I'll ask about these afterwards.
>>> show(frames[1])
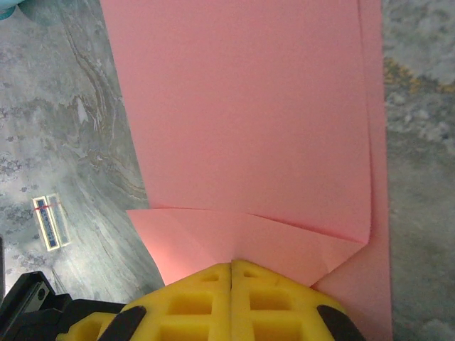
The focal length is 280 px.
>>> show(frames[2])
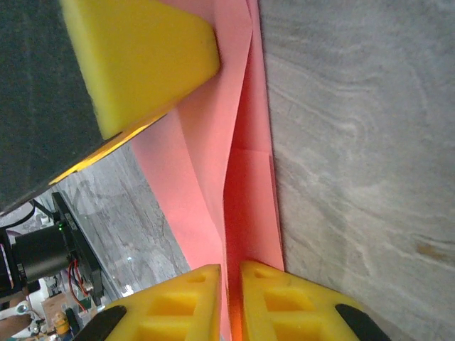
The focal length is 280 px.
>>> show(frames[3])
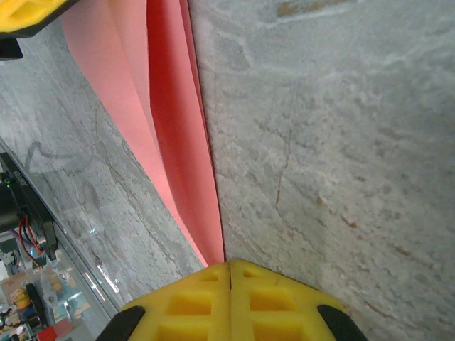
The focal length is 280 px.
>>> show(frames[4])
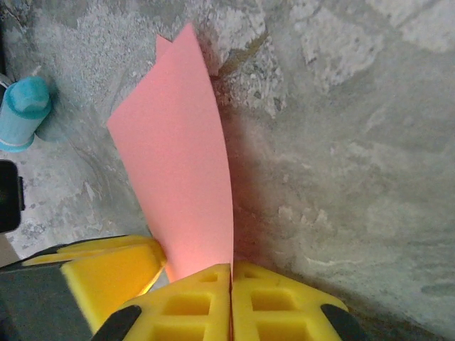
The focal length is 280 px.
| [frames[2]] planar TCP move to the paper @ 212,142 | 0.6 cm left and 4.2 cm up |
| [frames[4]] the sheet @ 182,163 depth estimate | 11.0 cm |
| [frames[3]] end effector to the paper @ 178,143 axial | 1.6 cm |
